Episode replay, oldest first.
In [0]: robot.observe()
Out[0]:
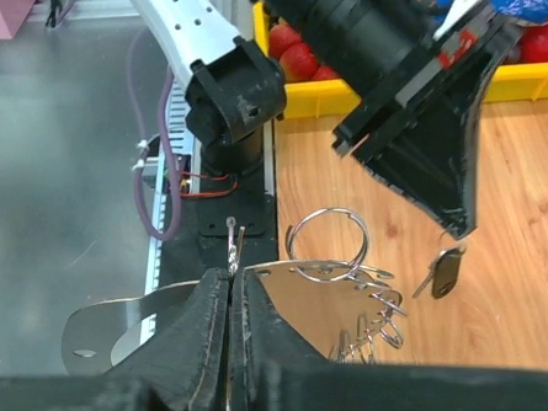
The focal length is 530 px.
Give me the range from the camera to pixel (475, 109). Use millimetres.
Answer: 292 millimetres.
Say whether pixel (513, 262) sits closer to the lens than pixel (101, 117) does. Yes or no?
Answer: Yes.
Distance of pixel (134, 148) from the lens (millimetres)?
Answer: 602 millimetres.
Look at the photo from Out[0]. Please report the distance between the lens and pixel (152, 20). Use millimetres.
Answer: 471 millimetres.
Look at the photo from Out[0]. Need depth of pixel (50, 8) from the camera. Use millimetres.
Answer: 721 millimetres.
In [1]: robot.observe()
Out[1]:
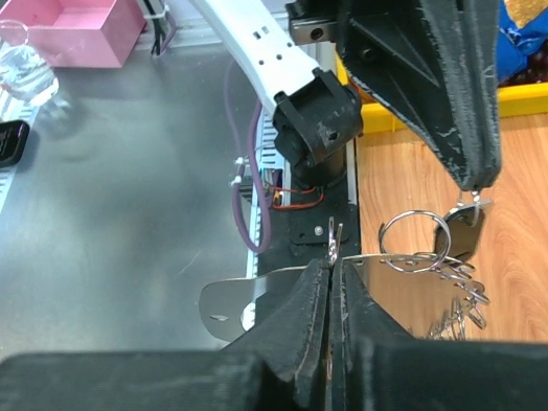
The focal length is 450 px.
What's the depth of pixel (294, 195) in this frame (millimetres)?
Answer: 548 millimetres.
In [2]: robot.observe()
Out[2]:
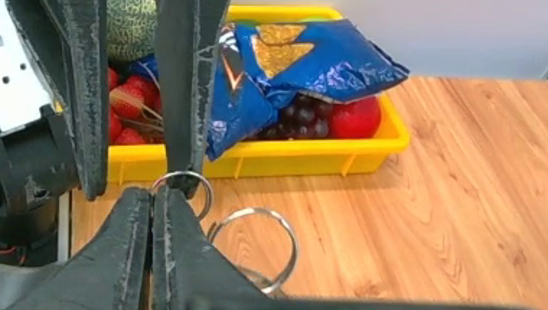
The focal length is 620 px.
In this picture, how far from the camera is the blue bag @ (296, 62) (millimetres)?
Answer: 664 millimetres.
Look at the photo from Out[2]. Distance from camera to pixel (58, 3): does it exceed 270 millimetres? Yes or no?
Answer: No.
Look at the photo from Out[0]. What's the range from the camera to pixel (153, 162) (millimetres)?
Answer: 591 millimetres.
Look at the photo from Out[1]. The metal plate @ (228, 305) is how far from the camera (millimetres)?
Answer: 503 millimetres.
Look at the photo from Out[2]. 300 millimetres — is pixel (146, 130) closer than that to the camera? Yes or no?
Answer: No.
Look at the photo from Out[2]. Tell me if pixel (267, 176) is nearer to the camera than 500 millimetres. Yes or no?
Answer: No.
